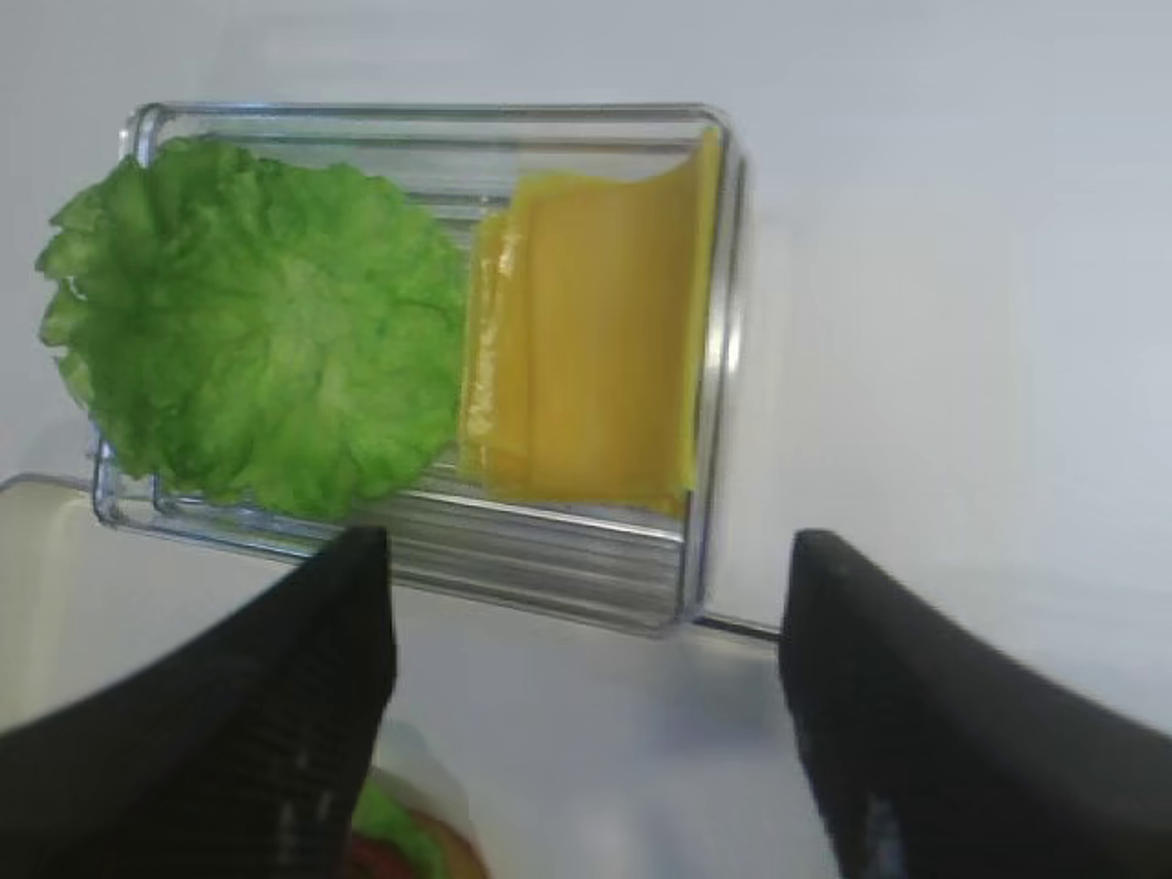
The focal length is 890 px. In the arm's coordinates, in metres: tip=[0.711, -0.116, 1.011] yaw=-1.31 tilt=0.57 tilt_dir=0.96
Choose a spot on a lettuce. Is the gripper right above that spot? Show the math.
Lettuce: at (253, 315)
Going straight down, the gripper lands at: (793, 516)
Offset right in the image: about -0.173 m
Offset up in the image: about 0.066 m
Image right, in the arm's axes = (cos(yaw), sin(yaw)) = (cos(-1.31), sin(-1.31)) = (0.258, -0.966)
Image up, in the arm's axes = (-sin(yaw), cos(yaw)) = (0.966, 0.258)
Move = offset right * image right + offset up * image up = -0.173 * (0.258, -0.966) + 0.066 * (0.966, 0.258) = (0.019, 0.184) m
Goal = tip + move = (0.711, -0.116) + (0.019, 0.184) = (0.730, 0.068) m
Length of the move = sqrt(0.019^2 + 0.184^2) = 0.185 m
Lined up (within 0.02 m)? 0.185 >= 0.02, so no
